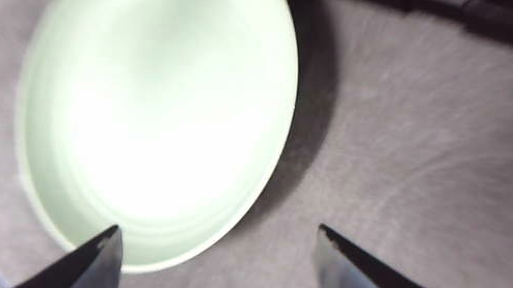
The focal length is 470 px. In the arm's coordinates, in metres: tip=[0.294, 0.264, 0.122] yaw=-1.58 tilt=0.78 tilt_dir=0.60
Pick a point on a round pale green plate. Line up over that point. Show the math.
Round pale green plate: pixel (160, 81)
Going straight down, the gripper lands at: (328, 248)
Gap right in the picture ≈ -0.100 m
Gap up in the picture ≈ 0.102 m
Picture right, in the arm's axes = (cos(yaw), sin(yaw)) = (cos(-1.58), sin(-1.58)) = (-0.009, -1.000)
Picture up, in the arm's axes = (-sin(yaw), cos(yaw)) = (1.000, -0.009)
Move = gap right · picture right + gap up · picture up = -0.100 · (-0.009, -1.000) + 0.102 · (1.000, -0.009) = (0.103, 0.099) m
Target = tip + move = (0.294, 0.264) + (0.103, 0.099) = (0.397, 0.363) m
Distance to move = √(0.103² + 0.099²) = 0.143 m
Lined up before moving (within 0.02 m)? 0.143 ≥ 0.02, so no
